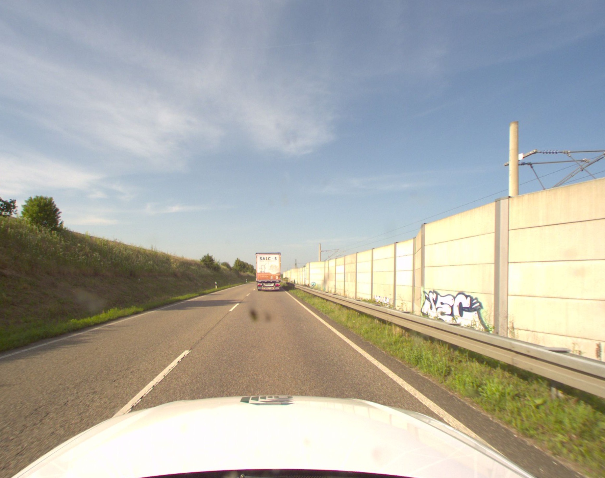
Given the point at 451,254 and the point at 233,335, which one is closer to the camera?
the point at 233,335

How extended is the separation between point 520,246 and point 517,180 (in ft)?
14.0

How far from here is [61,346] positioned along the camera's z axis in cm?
644

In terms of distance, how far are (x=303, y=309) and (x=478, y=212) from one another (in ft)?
25.1

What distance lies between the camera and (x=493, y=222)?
37.8 ft

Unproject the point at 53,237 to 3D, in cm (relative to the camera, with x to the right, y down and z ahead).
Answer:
(-1629, -19, 1900)

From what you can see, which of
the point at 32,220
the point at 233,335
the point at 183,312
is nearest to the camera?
the point at 233,335

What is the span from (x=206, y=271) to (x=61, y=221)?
38.2 m

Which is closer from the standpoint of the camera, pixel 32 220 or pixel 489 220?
pixel 489 220

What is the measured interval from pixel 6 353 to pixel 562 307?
1368cm

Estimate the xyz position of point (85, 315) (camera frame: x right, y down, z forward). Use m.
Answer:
(-9.72, 3.32, 12.81)

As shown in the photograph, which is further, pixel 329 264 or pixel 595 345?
pixel 329 264

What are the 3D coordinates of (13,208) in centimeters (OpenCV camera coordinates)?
(-1322, -141, 1322)

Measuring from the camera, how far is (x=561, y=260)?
9.70m

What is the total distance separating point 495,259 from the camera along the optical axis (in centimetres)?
1131

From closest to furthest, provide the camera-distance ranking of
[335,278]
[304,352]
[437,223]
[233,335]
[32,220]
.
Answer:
[304,352], [233,335], [437,223], [32,220], [335,278]

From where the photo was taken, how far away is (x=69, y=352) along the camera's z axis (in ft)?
19.7

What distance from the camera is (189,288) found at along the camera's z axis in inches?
1375

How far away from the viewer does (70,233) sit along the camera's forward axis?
22642 millimetres

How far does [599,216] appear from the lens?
9128mm

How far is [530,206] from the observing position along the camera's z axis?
10.5 metres

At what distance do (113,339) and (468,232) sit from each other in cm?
1241

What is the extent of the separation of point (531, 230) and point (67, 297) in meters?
18.3
